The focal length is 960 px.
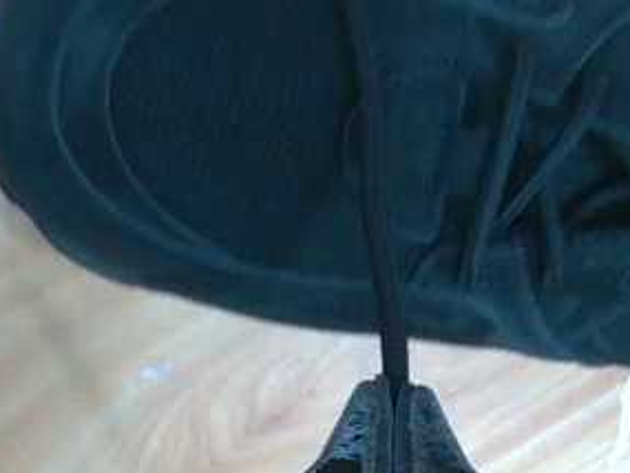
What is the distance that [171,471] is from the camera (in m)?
0.242

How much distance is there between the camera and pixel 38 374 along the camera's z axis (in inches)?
8.97

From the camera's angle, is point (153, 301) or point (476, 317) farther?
point (153, 301)

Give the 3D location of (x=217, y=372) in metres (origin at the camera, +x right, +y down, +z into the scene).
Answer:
(-0.024, 0.034, 0.242)

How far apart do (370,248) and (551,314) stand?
3.9 centimetres

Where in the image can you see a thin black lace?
[368, 151]

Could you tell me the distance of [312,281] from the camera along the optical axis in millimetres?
185

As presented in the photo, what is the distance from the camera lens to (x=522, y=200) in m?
0.177

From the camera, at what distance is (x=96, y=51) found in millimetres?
167

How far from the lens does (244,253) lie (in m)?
0.183

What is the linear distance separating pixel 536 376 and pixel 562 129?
0.115m

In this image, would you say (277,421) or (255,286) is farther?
(277,421)

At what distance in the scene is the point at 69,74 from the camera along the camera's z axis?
0.544 ft

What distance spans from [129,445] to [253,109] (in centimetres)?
10.2

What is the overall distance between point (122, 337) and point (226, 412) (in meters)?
0.033

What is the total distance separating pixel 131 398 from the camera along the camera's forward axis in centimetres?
23.6

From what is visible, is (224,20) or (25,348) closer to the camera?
(224,20)

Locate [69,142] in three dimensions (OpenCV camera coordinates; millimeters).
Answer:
(-41, -16, 169)

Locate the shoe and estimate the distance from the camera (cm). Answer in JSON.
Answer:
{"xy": [301, 173], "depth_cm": 18.0}
